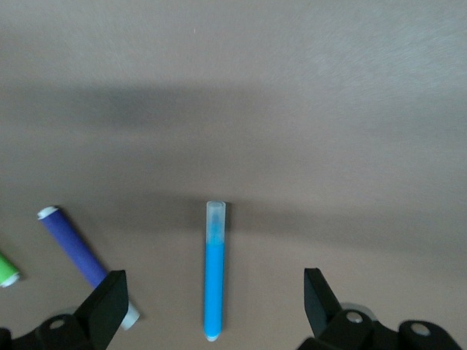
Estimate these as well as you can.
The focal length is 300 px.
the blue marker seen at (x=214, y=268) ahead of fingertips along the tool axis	8.4 cm.
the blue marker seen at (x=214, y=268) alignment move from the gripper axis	Left 0.7 cm, down 3.7 cm.
